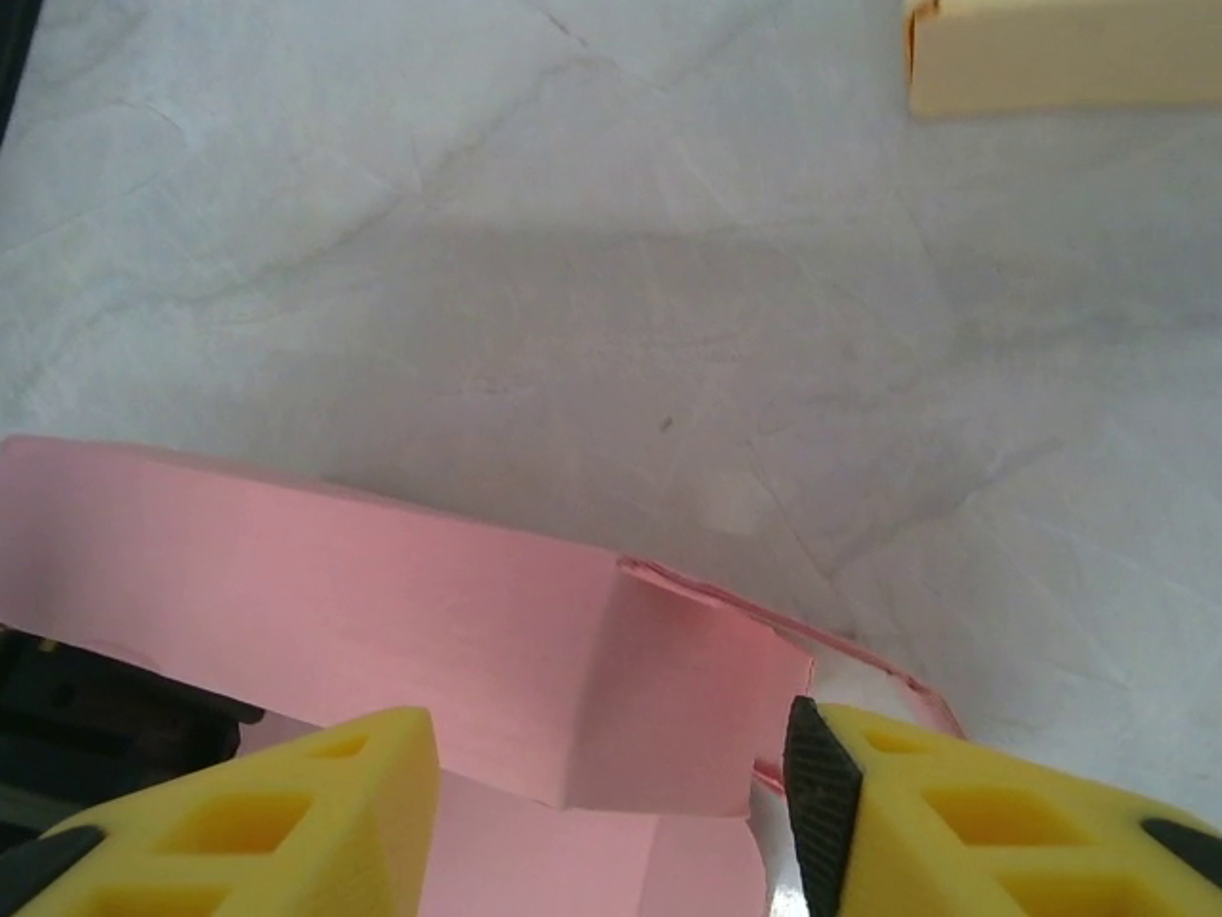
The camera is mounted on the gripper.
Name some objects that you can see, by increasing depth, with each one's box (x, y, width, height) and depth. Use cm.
pink cardboard box: [0, 437, 957, 480], 11.7 cm
black plastic part: [0, 630, 262, 203], 15.9 cm
beige cardboard box: [907, 0, 315, 117], 16.5 cm

